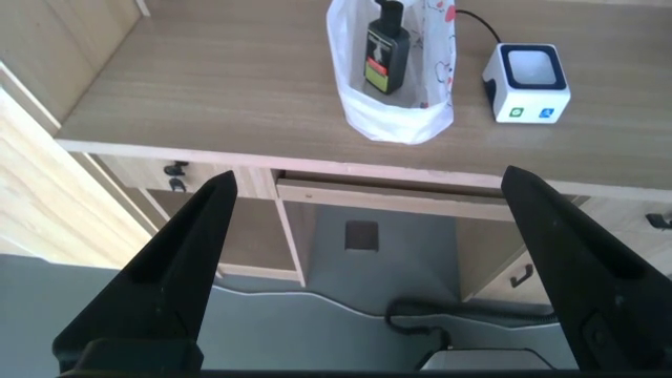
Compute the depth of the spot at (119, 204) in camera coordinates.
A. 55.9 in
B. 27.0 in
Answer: B
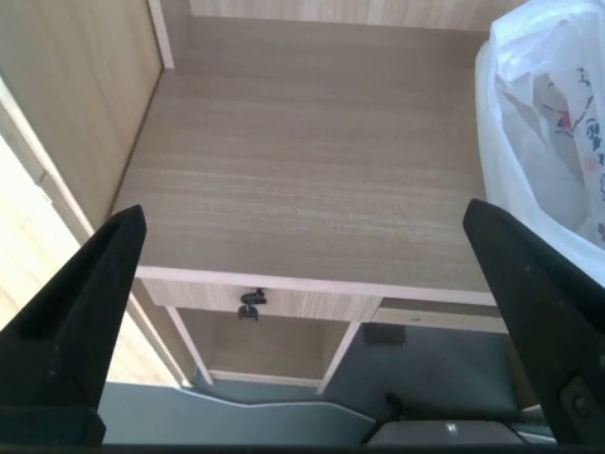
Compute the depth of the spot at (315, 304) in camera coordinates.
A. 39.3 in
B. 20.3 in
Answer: B
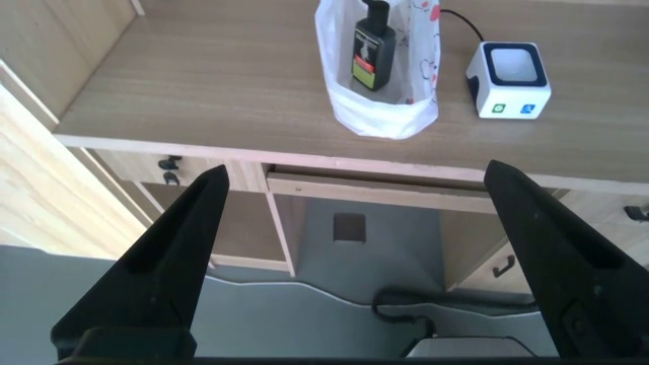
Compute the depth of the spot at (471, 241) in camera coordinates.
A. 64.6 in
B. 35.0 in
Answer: B
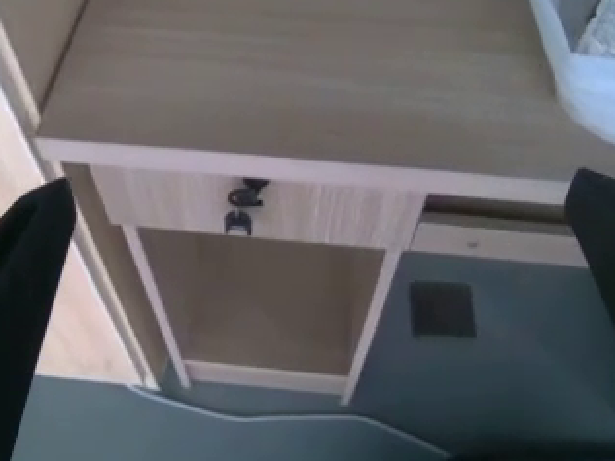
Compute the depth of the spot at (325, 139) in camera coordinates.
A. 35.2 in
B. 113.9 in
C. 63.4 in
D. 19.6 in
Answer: D
